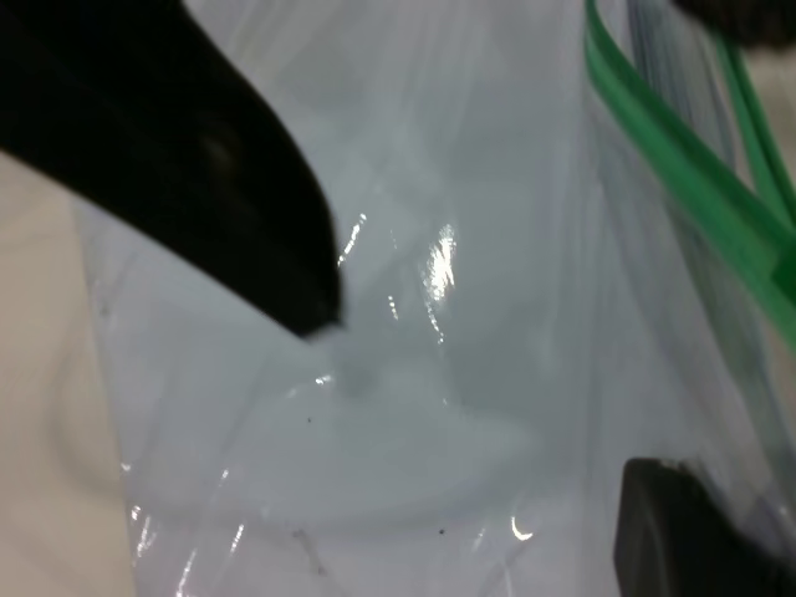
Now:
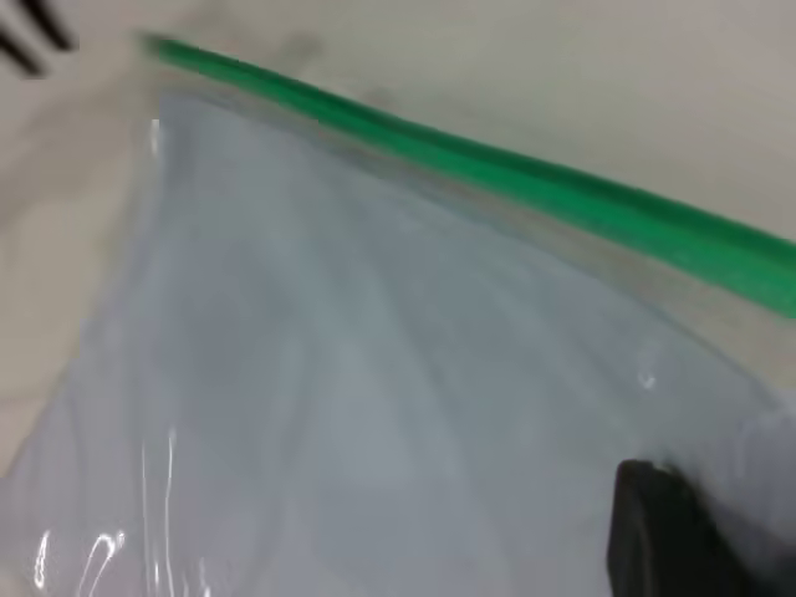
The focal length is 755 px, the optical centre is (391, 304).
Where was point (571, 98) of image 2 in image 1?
out of view
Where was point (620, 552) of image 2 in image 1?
on the gripper
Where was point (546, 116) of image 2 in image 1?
out of view
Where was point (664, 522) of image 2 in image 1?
on the gripper
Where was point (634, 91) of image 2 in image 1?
out of view
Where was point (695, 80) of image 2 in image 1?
out of view
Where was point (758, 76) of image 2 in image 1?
out of view
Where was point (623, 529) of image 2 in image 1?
on the gripper
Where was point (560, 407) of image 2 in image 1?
out of view
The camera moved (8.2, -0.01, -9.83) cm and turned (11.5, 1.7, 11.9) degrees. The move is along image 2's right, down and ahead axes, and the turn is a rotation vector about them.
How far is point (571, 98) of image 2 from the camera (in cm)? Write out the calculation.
Same point in image 1: out of view, so can't triangulate
Depth by eye ≈ 31.5 cm
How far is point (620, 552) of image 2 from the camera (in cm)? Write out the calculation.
Same point in image 1: it moves with the camera, so can't triangulate
Depth by eye ≈ 11.9 cm
